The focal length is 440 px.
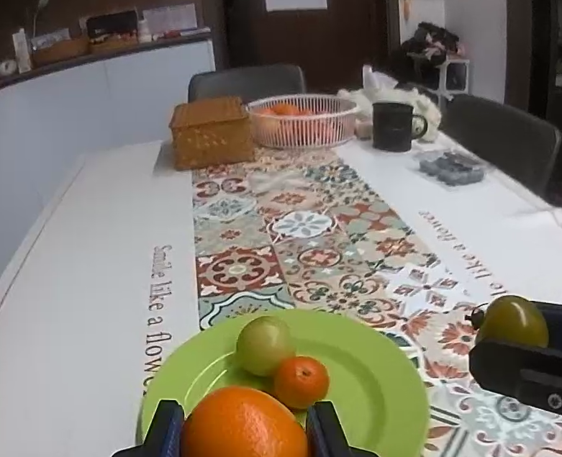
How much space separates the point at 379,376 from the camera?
13.46 inches

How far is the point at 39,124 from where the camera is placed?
5.658 ft

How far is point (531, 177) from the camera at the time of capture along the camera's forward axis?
75.1 cm

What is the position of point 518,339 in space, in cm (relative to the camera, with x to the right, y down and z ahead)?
(8.3, 3.5, 13.5)

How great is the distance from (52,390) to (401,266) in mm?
408

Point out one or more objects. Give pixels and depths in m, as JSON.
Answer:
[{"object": "green plate", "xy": [376, 388], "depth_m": 0.334}, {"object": "black mug", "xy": [396, 124], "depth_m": 0.886}, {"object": "wicker box", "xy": [211, 132], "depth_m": 0.849}, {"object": "pale green fruit", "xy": [265, 344], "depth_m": 0.339}, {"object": "small orange", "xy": [302, 381], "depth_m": 0.313}]

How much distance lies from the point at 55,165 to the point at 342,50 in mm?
1609

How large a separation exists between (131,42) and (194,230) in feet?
5.059

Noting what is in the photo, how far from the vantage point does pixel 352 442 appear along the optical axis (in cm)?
29.4

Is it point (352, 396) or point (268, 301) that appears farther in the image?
point (268, 301)

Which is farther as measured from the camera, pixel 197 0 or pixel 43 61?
pixel 197 0

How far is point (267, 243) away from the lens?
1.898 ft

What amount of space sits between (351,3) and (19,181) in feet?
6.237

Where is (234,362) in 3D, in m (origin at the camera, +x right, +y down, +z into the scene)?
(-0.040, 0.116, 0.371)

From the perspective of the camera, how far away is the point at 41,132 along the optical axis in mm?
1743

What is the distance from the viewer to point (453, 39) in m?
2.017

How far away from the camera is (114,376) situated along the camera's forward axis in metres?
0.374

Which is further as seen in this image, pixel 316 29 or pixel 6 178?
pixel 316 29
